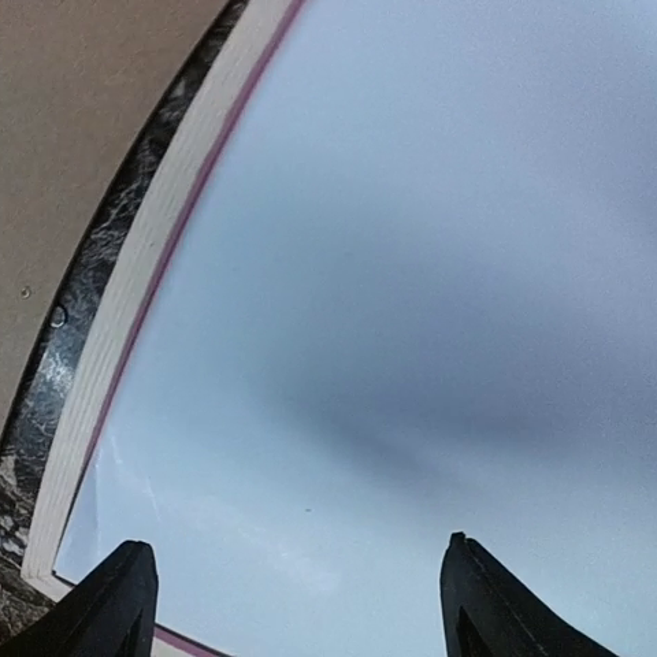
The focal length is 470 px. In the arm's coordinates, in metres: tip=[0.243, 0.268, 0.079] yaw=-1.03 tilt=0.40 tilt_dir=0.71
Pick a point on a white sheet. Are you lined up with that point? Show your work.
White sheet: pixel (448, 308)
Going straight down, the gripper lands at: (312, 470)
Offset right in the image ≈ 0.046 m
Offset up in the image ≈ 0.056 m
Image right, in the arm's axes = (cos(yaw), sin(yaw)) = (cos(-1.03), sin(-1.03)) = (0.515, -0.857)
Image up, in the arm's axes = (-sin(yaw), cos(yaw)) = (0.857, 0.515)
Move = offset right × image right + offset up × image up = 0.046 × (0.515, -0.857) + 0.056 × (0.857, 0.515) = (0.072, -0.011) m
Target = tip + move = (0.243, 0.268) + (0.072, -0.011) = (0.315, 0.257) m
Distance to move = √(0.072² + (-0.011)²) = 0.073 m
Lined up (within 0.02 m)? 0.073 ≥ 0.02, so no
